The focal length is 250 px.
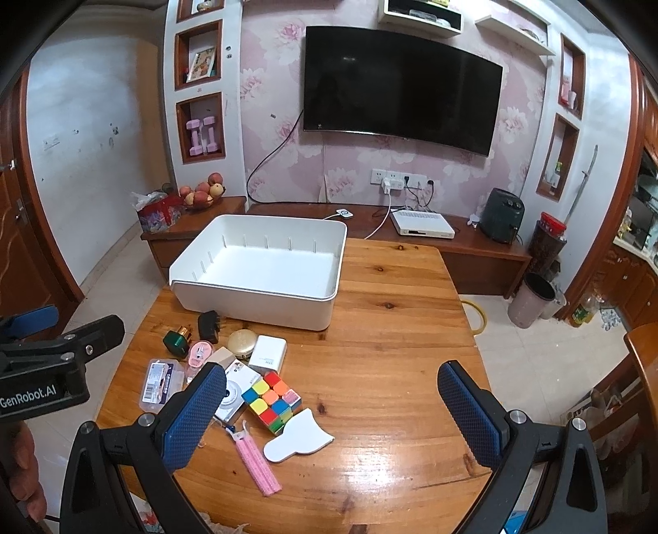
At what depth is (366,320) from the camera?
1.451 ft

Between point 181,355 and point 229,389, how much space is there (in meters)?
0.117

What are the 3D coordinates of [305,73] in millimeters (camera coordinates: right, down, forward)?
(-134, -1039, 882)

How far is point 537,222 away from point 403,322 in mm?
1475

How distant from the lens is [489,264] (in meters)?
1.257

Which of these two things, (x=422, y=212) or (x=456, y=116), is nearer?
(x=456, y=116)

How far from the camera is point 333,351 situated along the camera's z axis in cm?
39.1

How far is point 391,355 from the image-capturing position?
15.31 inches

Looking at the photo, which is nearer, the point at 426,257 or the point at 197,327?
the point at 197,327

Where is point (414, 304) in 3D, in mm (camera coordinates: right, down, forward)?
(159, 28, 478)

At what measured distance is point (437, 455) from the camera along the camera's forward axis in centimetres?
26.6

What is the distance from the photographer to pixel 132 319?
1168mm

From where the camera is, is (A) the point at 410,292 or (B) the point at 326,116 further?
(B) the point at 326,116

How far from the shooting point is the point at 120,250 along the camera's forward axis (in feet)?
5.511

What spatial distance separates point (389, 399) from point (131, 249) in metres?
2.357

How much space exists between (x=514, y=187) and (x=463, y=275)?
2.510 ft

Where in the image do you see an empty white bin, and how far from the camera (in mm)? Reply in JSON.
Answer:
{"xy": [259, 267], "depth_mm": 535}

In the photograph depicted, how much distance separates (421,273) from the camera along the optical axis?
21.61 inches
